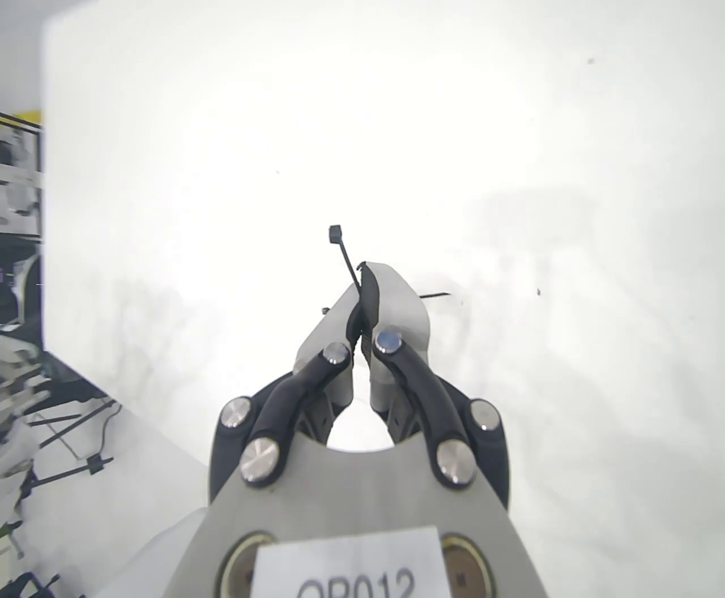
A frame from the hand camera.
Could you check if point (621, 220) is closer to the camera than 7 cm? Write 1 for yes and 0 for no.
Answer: 0
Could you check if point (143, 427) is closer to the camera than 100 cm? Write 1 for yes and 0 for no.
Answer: 0
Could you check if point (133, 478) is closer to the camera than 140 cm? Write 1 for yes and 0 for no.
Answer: 0
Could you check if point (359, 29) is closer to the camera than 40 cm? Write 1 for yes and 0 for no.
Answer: 1
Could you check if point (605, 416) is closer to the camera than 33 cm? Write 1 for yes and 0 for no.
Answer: 1
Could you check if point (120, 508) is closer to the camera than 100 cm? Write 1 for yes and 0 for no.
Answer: 0
